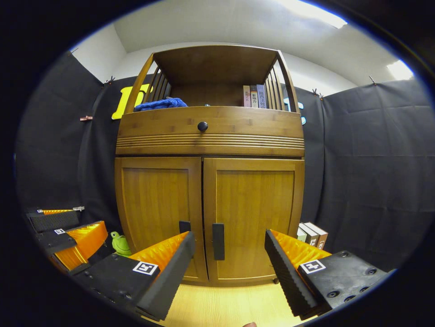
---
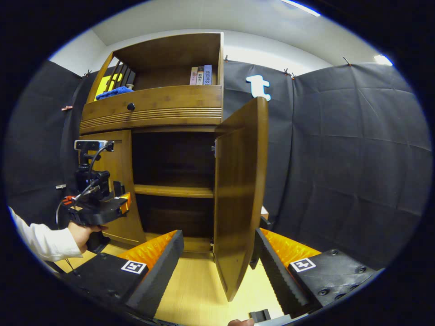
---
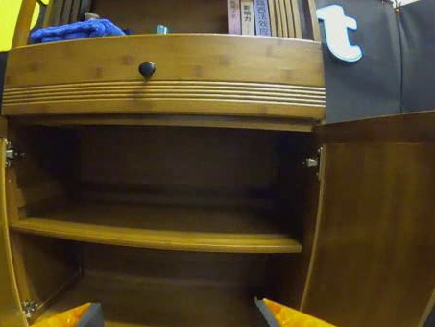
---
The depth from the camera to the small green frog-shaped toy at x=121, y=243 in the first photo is 16.4 inches.
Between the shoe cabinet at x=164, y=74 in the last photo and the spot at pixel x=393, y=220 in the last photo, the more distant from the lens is the shoe cabinet at x=164, y=74 in the last photo.
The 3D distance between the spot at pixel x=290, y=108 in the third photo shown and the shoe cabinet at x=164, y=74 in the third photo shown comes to 8.0 inches.
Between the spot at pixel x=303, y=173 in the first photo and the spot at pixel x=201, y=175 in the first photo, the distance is 10.8 inches.
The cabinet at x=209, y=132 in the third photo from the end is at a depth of 14.2 inches.
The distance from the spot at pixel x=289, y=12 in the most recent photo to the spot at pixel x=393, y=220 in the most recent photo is 22.6 inches.
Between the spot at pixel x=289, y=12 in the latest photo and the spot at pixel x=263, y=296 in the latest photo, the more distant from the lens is the spot at pixel x=263, y=296 in the latest photo.
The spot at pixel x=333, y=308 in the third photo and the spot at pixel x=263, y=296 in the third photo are 18.3 inches apart.
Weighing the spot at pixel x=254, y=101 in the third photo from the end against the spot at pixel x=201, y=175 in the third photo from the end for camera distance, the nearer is the spot at pixel x=201, y=175 in the third photo from the end.
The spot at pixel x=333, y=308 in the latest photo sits 14.9 inches from the camera.
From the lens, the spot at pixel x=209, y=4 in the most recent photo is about 32.2 inches away.
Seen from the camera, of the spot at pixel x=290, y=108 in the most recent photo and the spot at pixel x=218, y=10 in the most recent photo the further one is the spot at pixel x=218, y=10 in the most recent photo.
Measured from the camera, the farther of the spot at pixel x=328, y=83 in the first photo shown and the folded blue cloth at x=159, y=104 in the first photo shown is the spot at pixel x=328, y=83 in the first photo shown.
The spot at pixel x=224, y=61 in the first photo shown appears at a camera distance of 21.2 inches.
